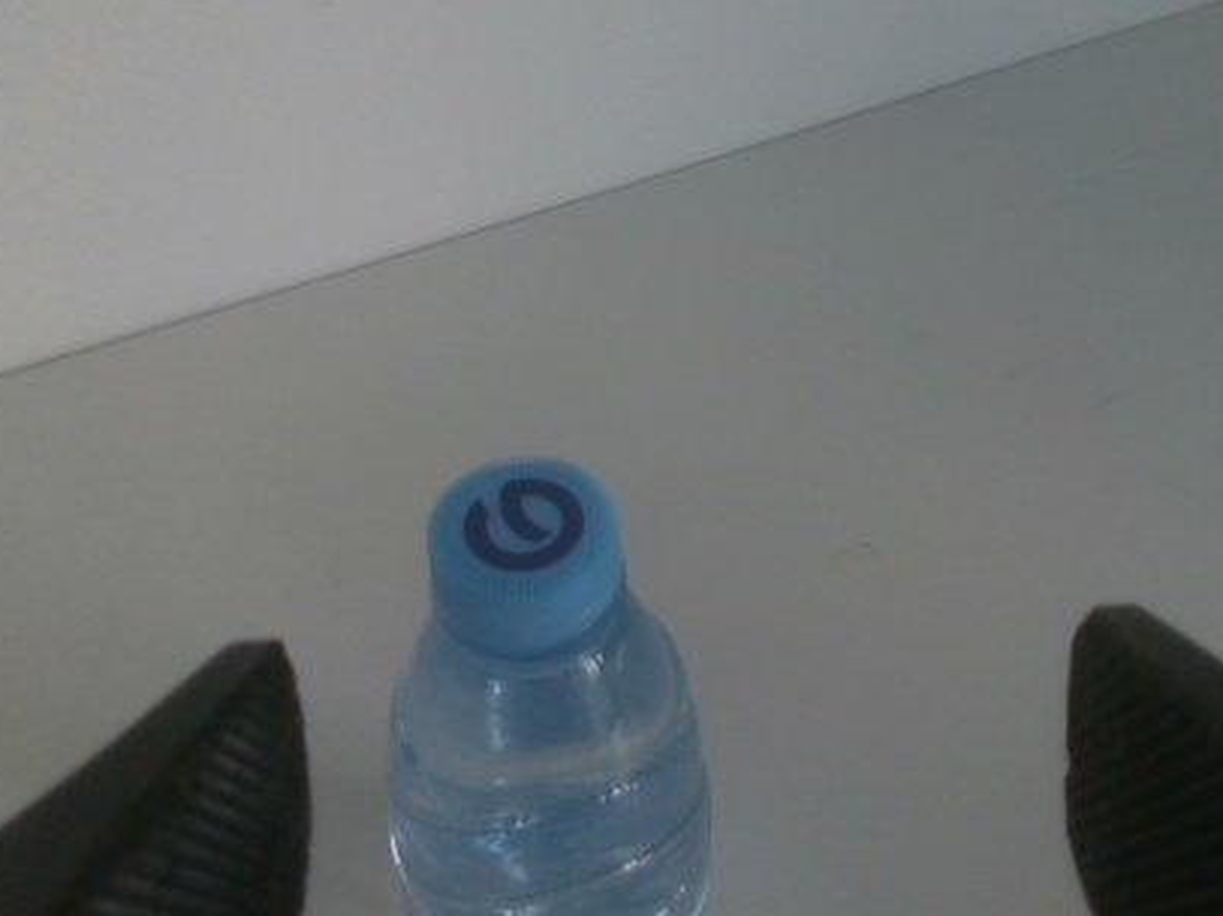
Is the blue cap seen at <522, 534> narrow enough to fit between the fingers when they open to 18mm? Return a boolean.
false

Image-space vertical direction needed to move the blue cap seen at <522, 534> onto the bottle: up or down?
down

